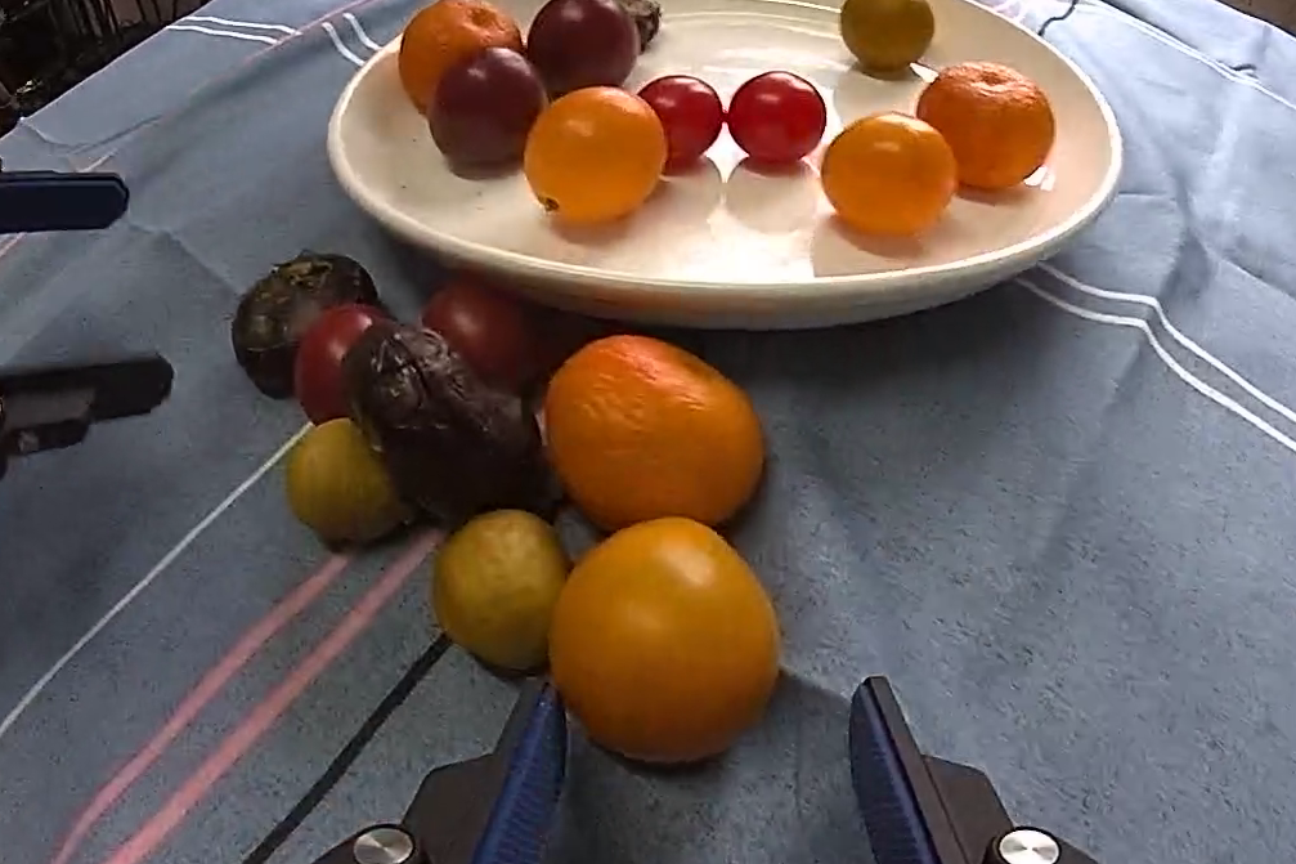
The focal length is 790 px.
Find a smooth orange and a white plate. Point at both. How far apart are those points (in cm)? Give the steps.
Smooth orange: at (659, 623), depth ≈ 11.8 cm
White plate: at (745, 246), depth ≈ 20.8 cm
Difference across the image ≈ 8.9 cm
Depth difference = 20.8 − 11.8 = 9.0 cm
Distance = √(difference across the image² + depth difference²) = √(8.9² + 9.0²) = 12.7 cm
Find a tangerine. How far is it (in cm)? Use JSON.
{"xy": [996, 117], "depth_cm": 20.2}
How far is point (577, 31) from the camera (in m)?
0.237
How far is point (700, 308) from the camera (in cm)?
15.7
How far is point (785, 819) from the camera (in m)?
0.125
